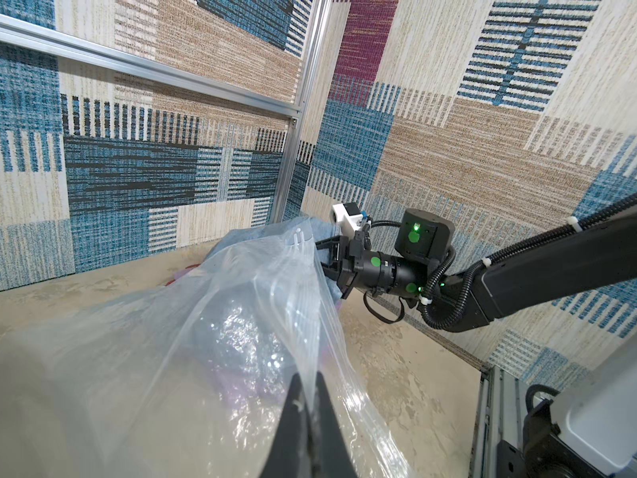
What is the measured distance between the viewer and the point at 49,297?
1.475ft

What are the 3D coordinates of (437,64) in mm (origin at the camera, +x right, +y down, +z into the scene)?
(270, -373, 610)

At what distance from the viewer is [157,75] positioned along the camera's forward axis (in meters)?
0.470

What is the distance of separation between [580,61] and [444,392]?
615mm

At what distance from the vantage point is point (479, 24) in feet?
1.815

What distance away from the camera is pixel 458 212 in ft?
2.113

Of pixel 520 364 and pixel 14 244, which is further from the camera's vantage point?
pixel 520 364

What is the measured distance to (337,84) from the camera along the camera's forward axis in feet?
2.531

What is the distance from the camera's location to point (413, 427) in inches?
17.75

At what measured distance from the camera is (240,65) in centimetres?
62.3

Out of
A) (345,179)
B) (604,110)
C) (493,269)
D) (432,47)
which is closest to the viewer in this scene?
(493,269)

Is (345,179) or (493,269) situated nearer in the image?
(493,269)

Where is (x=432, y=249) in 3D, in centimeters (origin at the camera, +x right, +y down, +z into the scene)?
(15.9, 1.3, 38.1)

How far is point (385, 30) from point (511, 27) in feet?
0.893

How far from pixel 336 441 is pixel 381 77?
783 mm

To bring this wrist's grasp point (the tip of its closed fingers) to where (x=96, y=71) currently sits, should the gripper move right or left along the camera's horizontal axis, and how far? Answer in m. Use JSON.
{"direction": "left", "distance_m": 0.370}

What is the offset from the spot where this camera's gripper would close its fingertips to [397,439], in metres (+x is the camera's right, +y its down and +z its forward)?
(0.124, 0.241, 0.327)

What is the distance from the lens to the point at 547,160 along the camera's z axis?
0.537 meters

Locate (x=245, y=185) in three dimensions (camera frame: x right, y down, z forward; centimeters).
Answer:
(-23.0, -15.5, 81.6)

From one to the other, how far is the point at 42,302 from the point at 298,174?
2.284 feet

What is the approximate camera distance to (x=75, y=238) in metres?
0.506

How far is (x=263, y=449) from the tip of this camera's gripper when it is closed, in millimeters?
188

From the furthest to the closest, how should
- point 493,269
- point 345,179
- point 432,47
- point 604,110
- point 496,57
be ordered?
1. point 345,179
2. point 432,47
3. point 496,57
4. point 604,110
5. point 493,269

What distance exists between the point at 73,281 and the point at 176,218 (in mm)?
241

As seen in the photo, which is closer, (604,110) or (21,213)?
(21,213)

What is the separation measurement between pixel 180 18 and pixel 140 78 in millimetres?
130

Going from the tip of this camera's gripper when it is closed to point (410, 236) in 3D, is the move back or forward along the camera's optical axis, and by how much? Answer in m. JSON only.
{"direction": "forward", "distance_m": 0.298}
